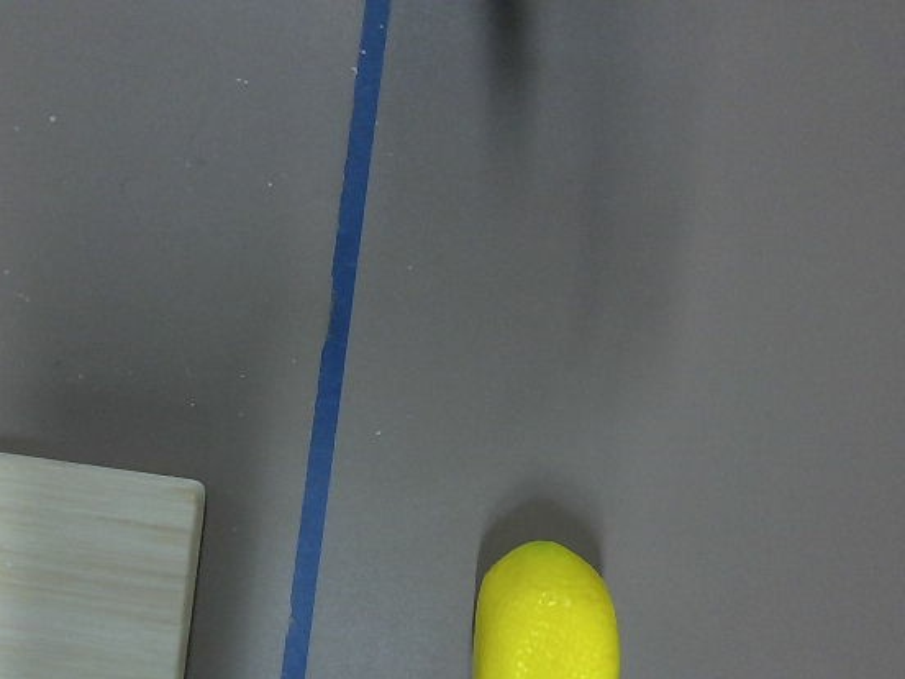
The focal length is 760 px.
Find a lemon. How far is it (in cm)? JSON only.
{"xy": [548, 653], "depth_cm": 27.4}
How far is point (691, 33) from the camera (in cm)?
30.3
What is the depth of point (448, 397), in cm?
31.2
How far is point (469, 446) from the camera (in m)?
0.313
